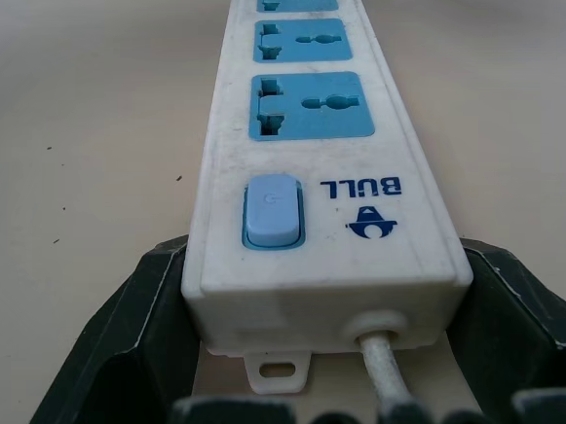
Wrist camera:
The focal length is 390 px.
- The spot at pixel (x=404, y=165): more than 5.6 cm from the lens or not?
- Yep.
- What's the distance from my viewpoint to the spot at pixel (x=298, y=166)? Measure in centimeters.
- Around 8.9 cm.
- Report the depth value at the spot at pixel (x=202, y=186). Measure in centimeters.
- Around 8.8 cm.
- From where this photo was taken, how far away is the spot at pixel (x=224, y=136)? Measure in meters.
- Around 0.099 m.
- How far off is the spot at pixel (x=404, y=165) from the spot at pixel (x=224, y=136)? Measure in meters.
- Around 0.045 m.
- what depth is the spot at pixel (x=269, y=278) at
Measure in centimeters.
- Around 7.0 cm.
